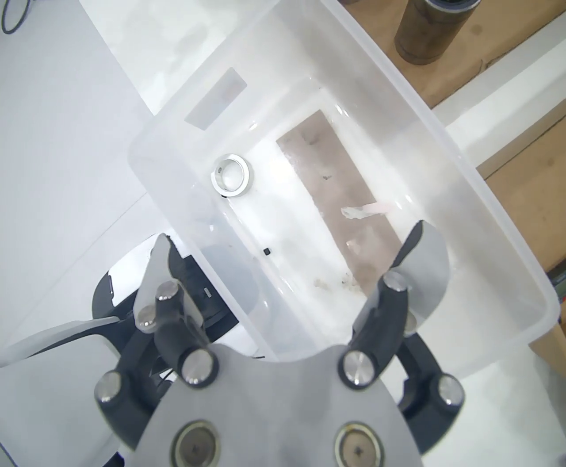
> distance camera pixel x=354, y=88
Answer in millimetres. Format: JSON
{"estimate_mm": 180}
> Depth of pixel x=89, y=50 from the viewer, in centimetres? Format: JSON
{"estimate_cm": 117.8}
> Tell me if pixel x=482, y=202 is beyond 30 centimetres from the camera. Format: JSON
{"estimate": false}
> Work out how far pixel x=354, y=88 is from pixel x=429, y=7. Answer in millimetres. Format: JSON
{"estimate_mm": 74}
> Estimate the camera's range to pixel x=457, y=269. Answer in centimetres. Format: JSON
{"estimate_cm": 21.7}
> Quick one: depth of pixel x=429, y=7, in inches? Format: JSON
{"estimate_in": 5.5}
